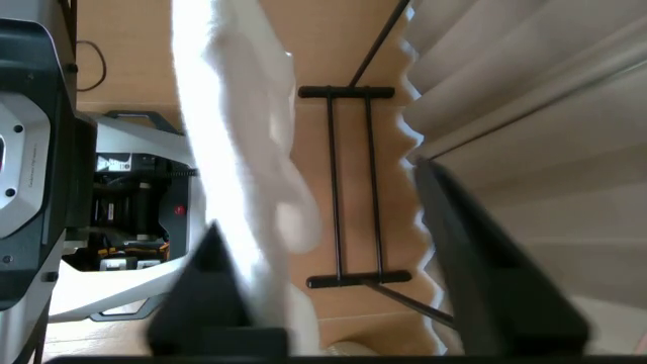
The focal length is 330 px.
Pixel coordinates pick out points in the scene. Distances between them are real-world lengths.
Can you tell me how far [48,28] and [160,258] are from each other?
79.7 cm

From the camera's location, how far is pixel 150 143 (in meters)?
0.97

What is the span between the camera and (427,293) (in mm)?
1264

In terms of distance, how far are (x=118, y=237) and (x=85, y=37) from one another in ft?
2.50

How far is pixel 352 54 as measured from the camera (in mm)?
1304

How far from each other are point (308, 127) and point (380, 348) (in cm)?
90.0

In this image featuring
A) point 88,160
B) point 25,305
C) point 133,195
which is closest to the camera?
point 25,305

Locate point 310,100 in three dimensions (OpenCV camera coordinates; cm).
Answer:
(-3.2, -32.3, 127.3)

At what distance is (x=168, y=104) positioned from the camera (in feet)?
3.90

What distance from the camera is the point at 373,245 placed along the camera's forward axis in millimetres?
1254

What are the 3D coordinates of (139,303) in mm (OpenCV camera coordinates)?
(-532, 355, 962)

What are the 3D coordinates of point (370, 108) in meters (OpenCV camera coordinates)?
(0.205, -0.300, 1.307)

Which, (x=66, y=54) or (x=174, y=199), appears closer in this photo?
(x=66, y=54)

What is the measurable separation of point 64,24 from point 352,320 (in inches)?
47.81

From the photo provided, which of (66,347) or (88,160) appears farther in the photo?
(66,347)

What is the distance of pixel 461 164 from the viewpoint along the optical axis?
106.6cm

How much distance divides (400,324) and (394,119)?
0.82 metres

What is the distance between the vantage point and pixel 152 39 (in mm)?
1204

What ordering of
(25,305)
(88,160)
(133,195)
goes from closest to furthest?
1. (25,305)
2. (88,160)
3. (133,195)

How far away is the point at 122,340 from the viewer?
109.7 centimetres

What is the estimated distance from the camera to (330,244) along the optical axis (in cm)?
123.1

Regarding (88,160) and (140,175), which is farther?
(140,175)

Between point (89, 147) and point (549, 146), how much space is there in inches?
34.39
